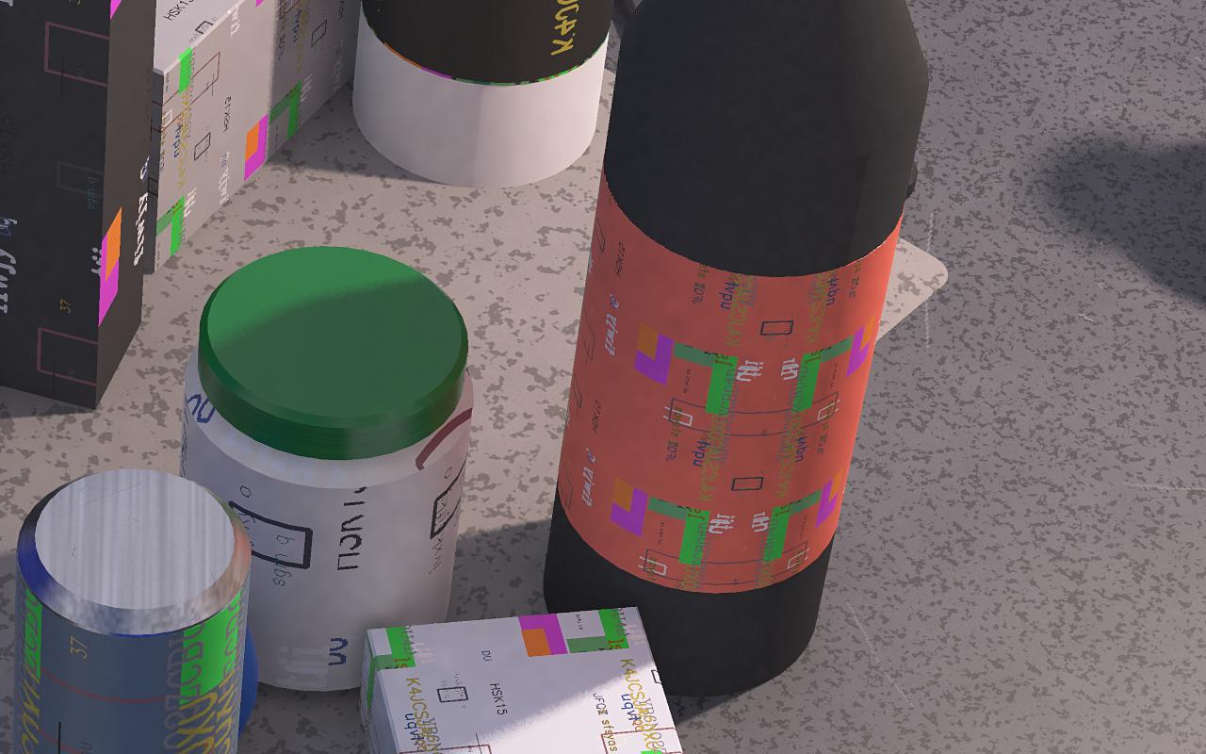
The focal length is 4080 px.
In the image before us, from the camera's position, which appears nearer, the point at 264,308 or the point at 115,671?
the point at 115,671

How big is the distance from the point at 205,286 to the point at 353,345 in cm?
17.1

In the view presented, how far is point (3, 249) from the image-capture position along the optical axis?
3.661 feet

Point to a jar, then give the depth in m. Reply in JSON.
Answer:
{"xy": [333, 450], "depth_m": 1.016}

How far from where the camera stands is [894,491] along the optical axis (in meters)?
1.161

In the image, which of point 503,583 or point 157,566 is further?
point 503,583

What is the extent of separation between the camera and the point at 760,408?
3.353ft

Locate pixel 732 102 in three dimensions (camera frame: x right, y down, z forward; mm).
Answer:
(31, -65, 964)

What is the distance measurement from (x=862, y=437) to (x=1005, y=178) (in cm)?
13.4

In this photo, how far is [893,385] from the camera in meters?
1.194

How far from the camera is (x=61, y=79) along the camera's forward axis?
107.1 cm

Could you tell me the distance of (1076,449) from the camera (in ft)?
3.879

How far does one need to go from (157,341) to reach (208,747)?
0.247 metres

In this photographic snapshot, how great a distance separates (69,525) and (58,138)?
188 mm

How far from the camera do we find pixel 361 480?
1.022 meters

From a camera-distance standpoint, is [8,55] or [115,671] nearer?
[115,671]

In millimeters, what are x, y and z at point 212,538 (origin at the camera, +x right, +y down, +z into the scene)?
(-89, 37, 928)

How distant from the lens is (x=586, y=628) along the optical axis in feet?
3.491
